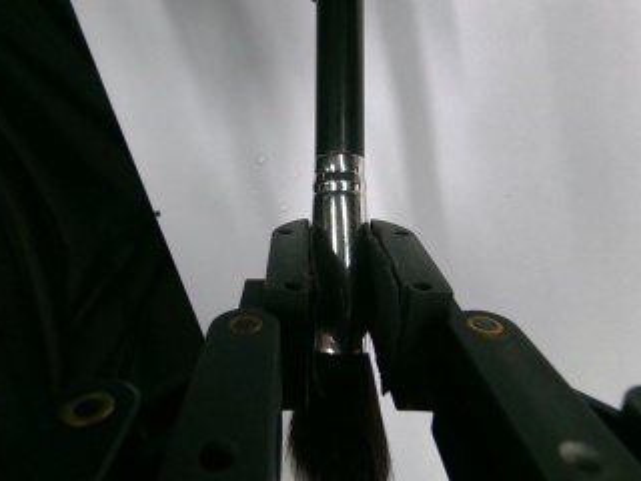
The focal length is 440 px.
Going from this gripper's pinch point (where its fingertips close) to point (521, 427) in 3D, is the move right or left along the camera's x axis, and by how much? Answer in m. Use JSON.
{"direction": "right", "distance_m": 0.020}

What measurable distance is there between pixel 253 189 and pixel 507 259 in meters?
0.112

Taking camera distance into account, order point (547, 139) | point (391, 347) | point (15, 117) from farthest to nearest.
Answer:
1. point (15, 117)
2. point (547, 139)
3. point (391, 347)

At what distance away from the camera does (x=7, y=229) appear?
9.36 inches

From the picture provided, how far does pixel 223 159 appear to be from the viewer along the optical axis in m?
0.186

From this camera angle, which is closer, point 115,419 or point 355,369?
point 115,419

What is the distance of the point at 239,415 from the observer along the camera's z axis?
2.06 inches

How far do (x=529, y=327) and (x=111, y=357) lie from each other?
25.7 cm

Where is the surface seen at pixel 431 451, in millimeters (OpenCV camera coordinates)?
(53, 102, 211)

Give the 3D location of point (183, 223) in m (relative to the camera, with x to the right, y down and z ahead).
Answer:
(-0.062, -0.008, 0.195)

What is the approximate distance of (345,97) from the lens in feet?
0.313

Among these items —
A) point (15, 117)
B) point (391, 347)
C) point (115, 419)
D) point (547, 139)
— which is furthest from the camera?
point (15, 117)

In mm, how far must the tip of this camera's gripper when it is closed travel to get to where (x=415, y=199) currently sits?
82

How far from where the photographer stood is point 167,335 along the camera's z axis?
0.291 meters

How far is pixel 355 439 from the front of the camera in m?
0.083

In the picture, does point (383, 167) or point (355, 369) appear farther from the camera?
point (383, 167)

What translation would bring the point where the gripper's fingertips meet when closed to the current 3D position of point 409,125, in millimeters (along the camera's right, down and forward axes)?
(32, -53, 64)

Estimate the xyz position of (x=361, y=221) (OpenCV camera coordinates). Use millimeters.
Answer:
(9, -4, 98)

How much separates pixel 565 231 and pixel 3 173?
0.287 m

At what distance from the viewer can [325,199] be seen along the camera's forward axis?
0.322 feet

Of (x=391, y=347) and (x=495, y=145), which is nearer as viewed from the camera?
(x=391, y=347)

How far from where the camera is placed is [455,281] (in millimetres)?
190

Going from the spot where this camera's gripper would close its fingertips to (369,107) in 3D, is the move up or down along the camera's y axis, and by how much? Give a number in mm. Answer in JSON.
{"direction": "up", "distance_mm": 60}

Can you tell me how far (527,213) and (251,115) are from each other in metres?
0.121

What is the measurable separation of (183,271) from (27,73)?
166mm

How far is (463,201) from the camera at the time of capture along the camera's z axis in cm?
18.2

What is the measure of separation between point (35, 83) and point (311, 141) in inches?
7.35
